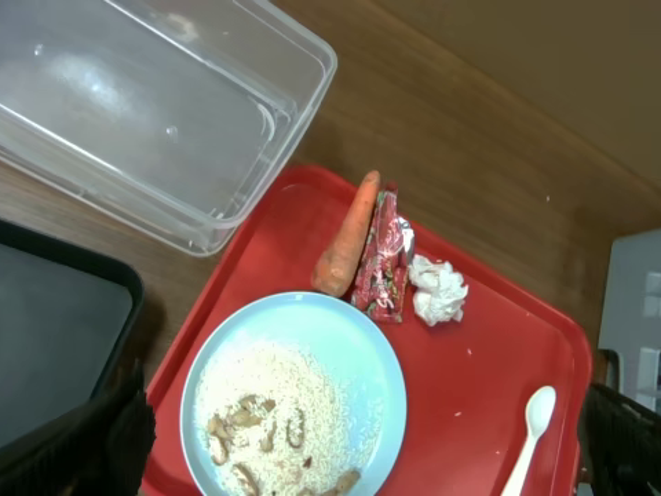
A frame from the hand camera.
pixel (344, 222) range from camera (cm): 41.4
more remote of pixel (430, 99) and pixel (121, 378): pixel (430, 99)
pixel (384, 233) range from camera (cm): 43.0
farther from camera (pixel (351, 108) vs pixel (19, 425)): pixel (351, 108)
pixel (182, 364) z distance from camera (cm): 35.4
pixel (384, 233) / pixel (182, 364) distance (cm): 21.0
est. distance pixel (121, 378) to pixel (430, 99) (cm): 43.3
